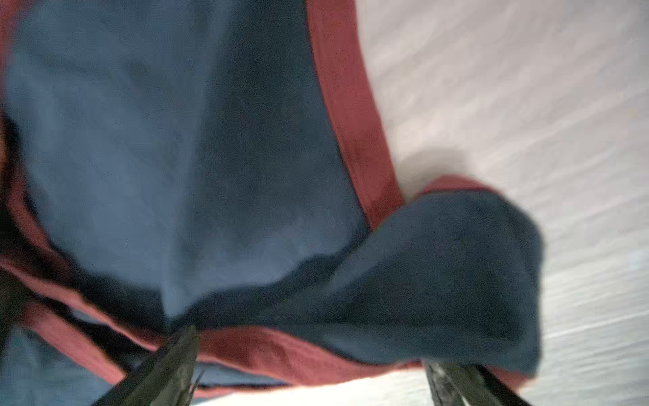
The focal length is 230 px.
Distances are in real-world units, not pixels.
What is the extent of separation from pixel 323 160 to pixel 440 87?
0.047 m

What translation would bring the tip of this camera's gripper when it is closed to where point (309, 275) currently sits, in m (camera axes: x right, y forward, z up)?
(-0.002, 0.014, 0.018)

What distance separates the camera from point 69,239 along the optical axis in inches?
4.57

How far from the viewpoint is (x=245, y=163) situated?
0.093m

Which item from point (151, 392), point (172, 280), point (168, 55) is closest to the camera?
point (151, 392)

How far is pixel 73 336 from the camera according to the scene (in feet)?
0.413

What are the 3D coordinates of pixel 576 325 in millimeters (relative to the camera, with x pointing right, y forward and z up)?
(111, 96, -49)

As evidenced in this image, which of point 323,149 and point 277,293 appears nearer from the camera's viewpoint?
point 323,149

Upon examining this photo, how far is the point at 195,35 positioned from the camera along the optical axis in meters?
0.081

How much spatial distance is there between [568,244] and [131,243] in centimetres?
18.8

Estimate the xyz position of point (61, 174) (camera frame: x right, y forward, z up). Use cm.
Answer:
(-11.7, 10.5, 1.2)

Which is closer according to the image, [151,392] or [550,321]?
[151,392]

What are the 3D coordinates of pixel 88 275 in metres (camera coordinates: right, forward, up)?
(-0.124, 0.125, -0.037)

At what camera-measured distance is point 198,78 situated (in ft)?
0.277

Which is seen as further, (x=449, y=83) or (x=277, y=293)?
(x=277, y=293)

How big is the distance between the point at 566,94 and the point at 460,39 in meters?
0.037

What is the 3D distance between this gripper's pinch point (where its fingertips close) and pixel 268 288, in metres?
0.031

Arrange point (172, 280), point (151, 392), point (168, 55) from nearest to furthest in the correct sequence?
point (151, 392), point (168, 55), point (172, 280)

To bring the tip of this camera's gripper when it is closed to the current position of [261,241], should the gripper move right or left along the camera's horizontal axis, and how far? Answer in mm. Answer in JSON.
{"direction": "left", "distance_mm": 23}

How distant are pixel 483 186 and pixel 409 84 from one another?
0.146 feet

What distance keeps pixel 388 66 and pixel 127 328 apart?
176 mm

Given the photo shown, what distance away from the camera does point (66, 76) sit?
90 millimetres

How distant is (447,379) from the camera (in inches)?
2.94

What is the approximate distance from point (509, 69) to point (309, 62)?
6.5cm

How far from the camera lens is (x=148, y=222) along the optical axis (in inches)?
4.17

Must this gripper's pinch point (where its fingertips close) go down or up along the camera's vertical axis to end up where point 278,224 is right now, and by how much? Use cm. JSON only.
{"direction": "up", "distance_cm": 4.2}

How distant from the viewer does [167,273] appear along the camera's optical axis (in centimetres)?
11.1
